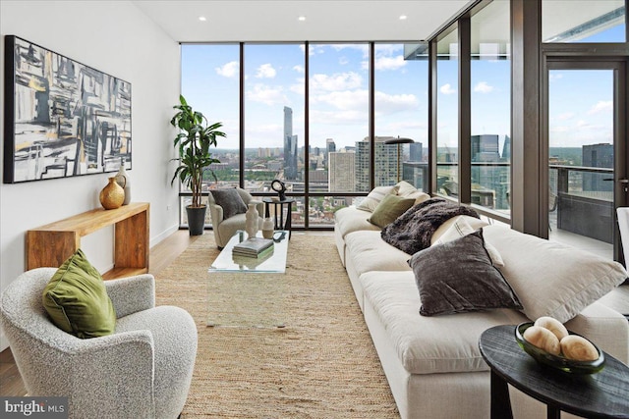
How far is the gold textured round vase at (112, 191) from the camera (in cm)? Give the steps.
Opposite edges: (111, 177), (111, 209)
True size ≈ 31.1 cm
Apparent size = 209 - 177 = 32 px
Focal length ≈ 410 px
Distance = focal length · true size / apparent size = 410 · 31.1 / 32 = 398.5 cm
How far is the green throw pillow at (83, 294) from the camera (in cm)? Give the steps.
Opposite edges: (57, 268), (109, 335)
True size ≈ 32.9 cm
Apparent size = √((109 - 57)² + (335 - 268)²) = 85 px
Distance = focal length · true size / apparent size = 410 · 32.9 / 85 = 158.7 cm
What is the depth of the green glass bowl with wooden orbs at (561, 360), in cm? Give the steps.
Opposite edges: (514, 336), (604, 365)
True size ≈ 28.6 cm
Apparent size = √((604 - 514)² + (365 - 336)²) = 95 px
Distance = focal length · true size / apparent size = 410 · 28.6 / 95 = 123.4 cm
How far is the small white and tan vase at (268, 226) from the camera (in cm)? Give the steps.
Opposite edges: (268, 217), (267, 238)
True size ≈ 18.8 cm
Apparent size = √((268 - 267)² + (238 - 217)²) = 21 px
Distance = focal length · true size / apparent size = 410 · 18.8 / 21 = 367.0 cm
